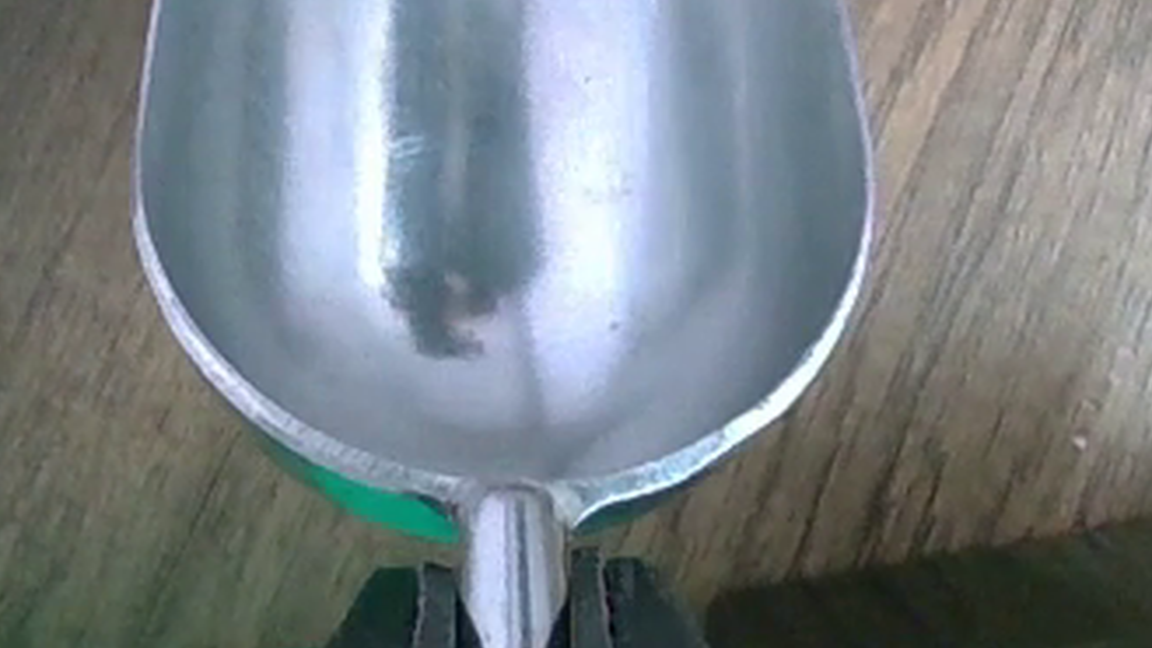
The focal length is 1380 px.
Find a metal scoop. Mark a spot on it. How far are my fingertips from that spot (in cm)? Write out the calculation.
Where the fingertips would meet: at (516, 642), depth: about 9.5 cm
Metal scoop: at (505, 145), depth: about 11.5 cm
Forward = object depth - fingertip depth = 11.5 - 9.5 = 2.0 cm
Right of the fingertips: about -0.1 cm
Down from the fingertips: about -3.4 cm
Straight-line distance = sqrt(forward^2 + right^2 + down^2) = sqrt(2.0^2 + (-0.1)^2 + (-3.4)^2) = 3.9 cm
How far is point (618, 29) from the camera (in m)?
0.120
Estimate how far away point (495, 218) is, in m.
0.112
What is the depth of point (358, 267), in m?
0.109
